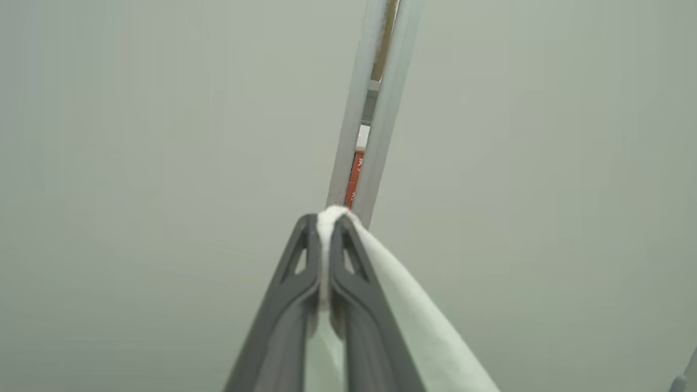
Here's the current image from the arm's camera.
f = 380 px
Work out how far the point at (681, 104) is from the camera's viewpoint. A rough figure will do. Answer in a sentence.
Seen from the camera, the point at (681, 104) lies at a depth of 0.80 m.
Work out how far the point at (365, 202) is from the camera's viewpoint. A rough figure will do. Answer in a sentence.
Seen from the camera, the point at (365, 202) lies at a depth of 0.67 m.
Work out how far the point at (557, 78) is from the camera's viewpoint. A rough figure will do. Answer in a sentence.
Seen from the camera, the point at (557, 78) lies at a depth of 0.71 m.
Work out how far the point at (375, 195) is from the camera's viewpoint. A rough figure will do. Answer in a sentence.
Seen from the camera, the point at (375, 195) lies at a depth of 0.67 m.
